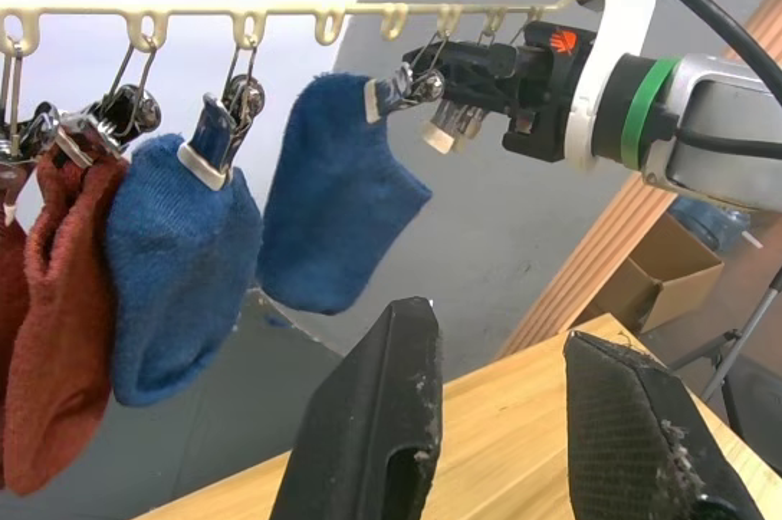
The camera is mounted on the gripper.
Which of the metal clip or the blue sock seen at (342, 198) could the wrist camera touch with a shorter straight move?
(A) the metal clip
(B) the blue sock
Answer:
(A) the metal clip
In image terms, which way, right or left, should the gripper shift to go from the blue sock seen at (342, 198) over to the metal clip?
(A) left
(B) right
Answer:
(A) left
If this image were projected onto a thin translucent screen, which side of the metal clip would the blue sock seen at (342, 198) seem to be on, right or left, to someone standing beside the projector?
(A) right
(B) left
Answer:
(A) right
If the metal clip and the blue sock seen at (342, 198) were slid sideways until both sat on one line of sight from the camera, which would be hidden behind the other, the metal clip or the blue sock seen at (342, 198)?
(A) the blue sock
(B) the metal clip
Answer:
(A) the blue sock
